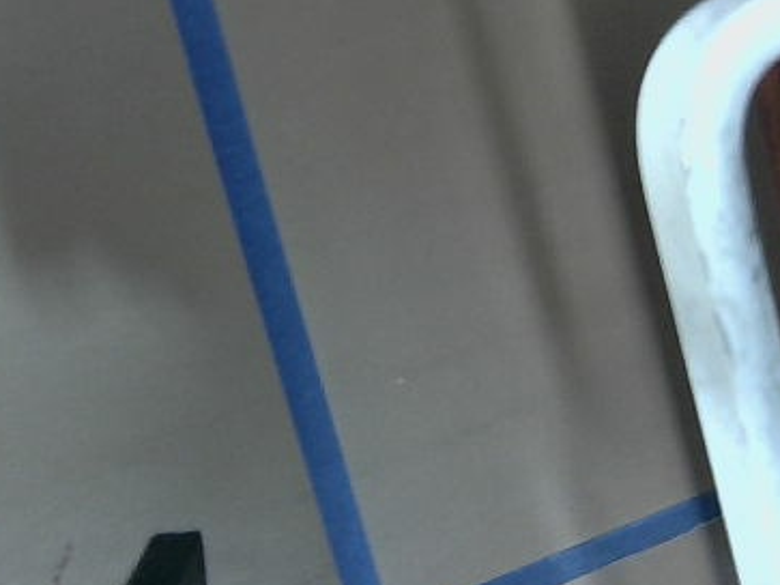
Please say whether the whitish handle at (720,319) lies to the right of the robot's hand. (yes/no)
Yes.
